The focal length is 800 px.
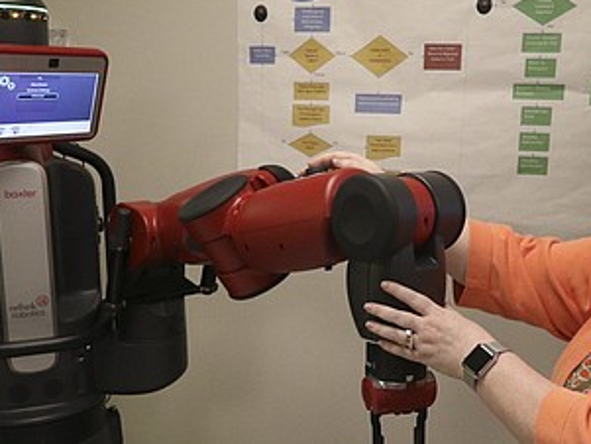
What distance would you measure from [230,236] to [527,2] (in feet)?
3.60

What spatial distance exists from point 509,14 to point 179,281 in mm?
1063

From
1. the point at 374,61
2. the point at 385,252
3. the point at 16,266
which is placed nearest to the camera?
the point at 385,252

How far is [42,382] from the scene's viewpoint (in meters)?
1.31

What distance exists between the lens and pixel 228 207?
1221mm

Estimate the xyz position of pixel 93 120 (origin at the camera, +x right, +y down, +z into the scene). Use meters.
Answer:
(-0.34, -0.17, 1.34)

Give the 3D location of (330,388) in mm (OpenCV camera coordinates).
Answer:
(100, 473, 2241)

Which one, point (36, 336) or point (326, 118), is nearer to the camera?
point (36, 336)

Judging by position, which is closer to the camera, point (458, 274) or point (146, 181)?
point (458, 274)

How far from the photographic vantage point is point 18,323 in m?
1.29

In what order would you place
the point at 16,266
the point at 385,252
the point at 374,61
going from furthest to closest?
the point at 374,61
the point at 16,266
the point at 385,252

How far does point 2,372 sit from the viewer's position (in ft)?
4.21

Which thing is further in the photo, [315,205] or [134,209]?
[134,209]

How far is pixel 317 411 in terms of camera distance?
7.44 feet

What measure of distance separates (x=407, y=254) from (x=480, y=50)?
3.53 feet

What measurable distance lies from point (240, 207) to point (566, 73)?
3.52 feet

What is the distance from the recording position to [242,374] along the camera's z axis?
2326mm

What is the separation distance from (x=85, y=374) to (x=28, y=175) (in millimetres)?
350

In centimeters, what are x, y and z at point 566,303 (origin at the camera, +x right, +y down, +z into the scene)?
(46, 14, 134)

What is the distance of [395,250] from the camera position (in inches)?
40.4

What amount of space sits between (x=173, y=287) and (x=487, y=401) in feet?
2.11

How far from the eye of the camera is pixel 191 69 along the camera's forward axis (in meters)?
2.23

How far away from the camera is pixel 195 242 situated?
1.27 metres
